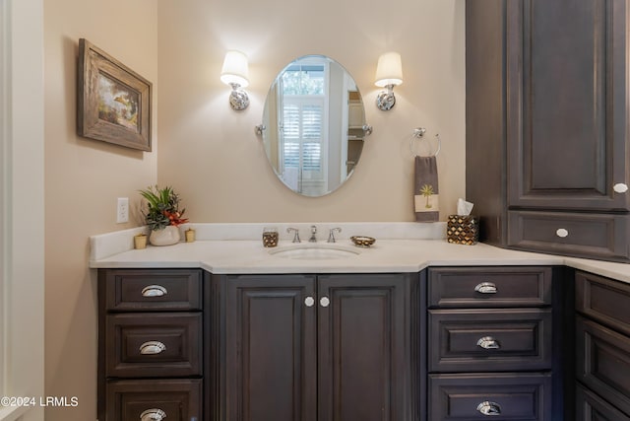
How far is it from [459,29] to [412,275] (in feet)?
5.14

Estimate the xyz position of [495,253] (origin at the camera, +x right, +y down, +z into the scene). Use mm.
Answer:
(819, 196, 1255)

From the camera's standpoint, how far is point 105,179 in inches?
48.6

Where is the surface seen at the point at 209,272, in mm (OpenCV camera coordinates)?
(-430, 252, 1125)

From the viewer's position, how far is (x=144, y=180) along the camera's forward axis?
5.01ft

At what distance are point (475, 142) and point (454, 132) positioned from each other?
0.16 metres

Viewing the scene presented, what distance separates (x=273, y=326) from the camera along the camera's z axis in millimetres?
1079

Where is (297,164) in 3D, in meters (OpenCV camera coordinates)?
(-0.10, -0.28, 1.67)

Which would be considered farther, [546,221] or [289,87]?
[289,87]

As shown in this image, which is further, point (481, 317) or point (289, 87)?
point (289, 87)

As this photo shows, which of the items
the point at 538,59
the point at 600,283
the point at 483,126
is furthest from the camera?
the point at 483,126

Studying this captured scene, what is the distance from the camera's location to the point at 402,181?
67.0 inches

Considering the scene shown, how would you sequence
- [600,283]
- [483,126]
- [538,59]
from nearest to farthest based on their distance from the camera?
1. [600,283]
2. [538,59]
3. [483,126]

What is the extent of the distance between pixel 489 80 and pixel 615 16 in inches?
18.0

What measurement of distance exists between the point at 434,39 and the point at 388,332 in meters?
1.69

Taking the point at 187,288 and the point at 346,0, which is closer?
the point at 187,288

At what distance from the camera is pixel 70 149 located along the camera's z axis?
104 centimetres

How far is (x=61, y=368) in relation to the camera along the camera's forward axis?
39.5 inches

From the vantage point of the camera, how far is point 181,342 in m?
1.13

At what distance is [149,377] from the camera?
113 centimetres

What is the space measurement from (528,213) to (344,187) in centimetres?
93

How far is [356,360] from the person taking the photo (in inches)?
42.9

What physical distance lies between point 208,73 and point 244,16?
403 millimetres
